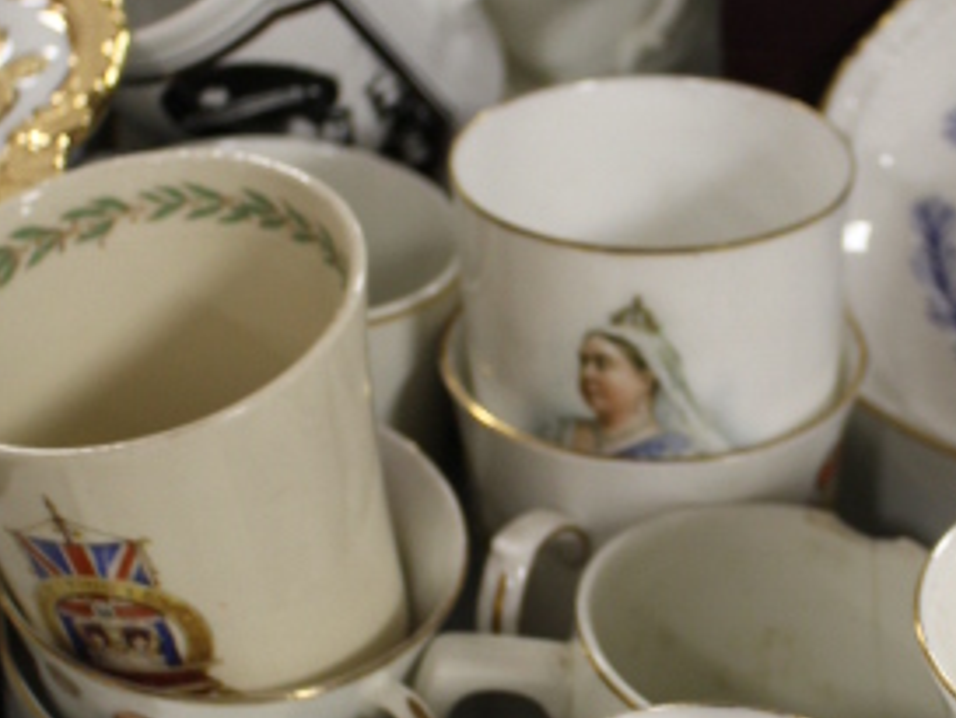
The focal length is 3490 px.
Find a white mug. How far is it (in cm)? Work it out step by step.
Position in the image: (719, 625)
Edges: (481, 604), (915, 646)
Size in the image = sqrt((915 - 481)^2 + (646 - 604)^2) = 436 px
Real size: about 8.3 cm
Distance from the camera = focal length * real size / size in the image = 3490 * 8.3 / 436 = 66.4 cm
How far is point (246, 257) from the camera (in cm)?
63.9
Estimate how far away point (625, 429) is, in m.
0.659
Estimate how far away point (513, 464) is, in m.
0.667
